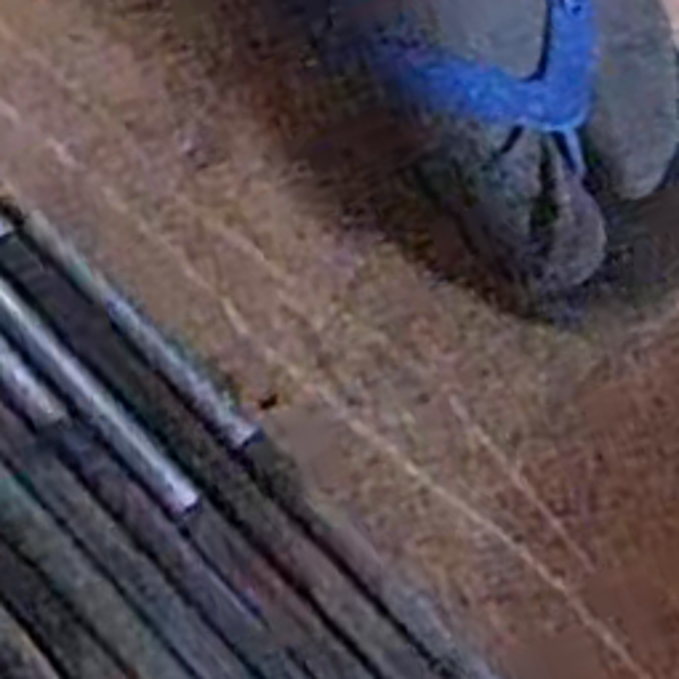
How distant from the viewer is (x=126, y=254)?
1.633ft

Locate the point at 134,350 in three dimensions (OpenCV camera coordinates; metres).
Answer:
(-0.060, 0.003, 0.473)

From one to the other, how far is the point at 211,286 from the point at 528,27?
0.12 metres

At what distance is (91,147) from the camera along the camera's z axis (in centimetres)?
51.4

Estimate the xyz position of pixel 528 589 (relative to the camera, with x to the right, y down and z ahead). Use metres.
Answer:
(0.053, 0.070, 0.457)

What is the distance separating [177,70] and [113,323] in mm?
97

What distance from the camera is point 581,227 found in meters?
0.47

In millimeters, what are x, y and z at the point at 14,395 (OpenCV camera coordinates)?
(-93, 16, 465)

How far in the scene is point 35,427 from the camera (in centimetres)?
46.1

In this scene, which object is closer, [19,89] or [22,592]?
[22,592]

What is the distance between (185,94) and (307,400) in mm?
115

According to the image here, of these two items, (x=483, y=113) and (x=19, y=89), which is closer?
(x=483, y=113)

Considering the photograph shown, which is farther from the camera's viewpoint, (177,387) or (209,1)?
(209,1)

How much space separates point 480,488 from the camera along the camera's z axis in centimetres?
46.9

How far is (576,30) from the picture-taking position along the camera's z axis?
48.4 centimetres

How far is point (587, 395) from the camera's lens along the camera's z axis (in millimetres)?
480

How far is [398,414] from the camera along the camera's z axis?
0.48 metres

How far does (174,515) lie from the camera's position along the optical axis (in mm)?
450

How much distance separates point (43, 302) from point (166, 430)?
2.19 inches

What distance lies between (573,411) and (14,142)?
0.649 ft

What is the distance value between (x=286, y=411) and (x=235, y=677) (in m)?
0.08
